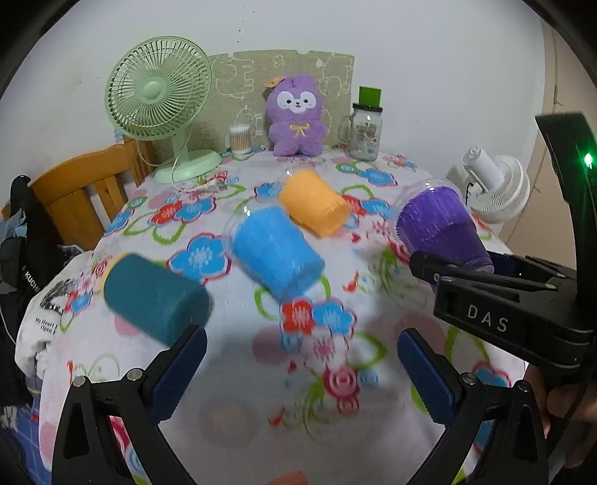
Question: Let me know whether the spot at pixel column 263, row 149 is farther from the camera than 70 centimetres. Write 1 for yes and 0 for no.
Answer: 0

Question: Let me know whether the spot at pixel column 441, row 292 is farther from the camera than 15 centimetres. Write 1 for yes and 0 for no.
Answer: 0

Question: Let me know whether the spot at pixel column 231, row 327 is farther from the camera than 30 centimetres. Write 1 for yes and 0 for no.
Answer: 0

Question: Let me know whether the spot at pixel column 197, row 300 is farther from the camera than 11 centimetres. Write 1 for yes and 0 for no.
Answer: 1

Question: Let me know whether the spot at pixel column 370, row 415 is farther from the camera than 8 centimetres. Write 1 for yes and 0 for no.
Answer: 1

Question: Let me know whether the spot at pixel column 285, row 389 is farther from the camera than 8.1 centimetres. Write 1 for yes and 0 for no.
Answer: 1

